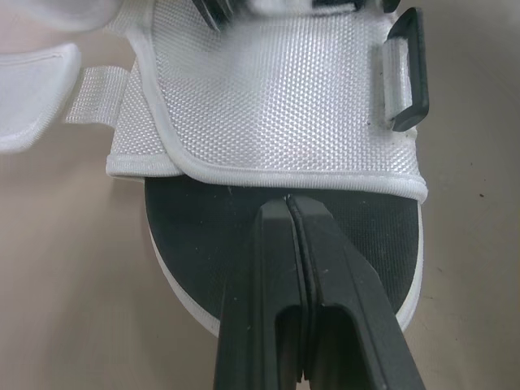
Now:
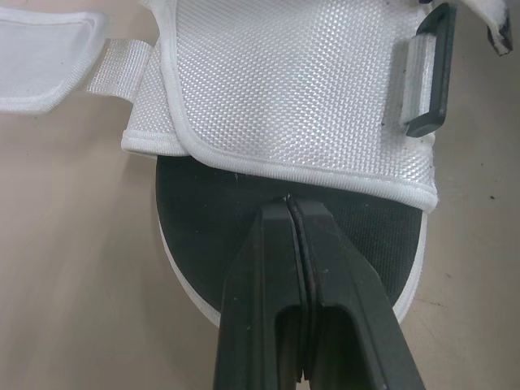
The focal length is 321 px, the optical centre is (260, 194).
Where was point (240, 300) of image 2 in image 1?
on the gripper
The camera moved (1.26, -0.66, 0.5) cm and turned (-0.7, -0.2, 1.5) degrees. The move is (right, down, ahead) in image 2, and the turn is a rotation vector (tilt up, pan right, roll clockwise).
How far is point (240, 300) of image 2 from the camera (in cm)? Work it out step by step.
Same point in image 1: it moves with the camera, so can't triangulate
Depth ~ 5.8 cm
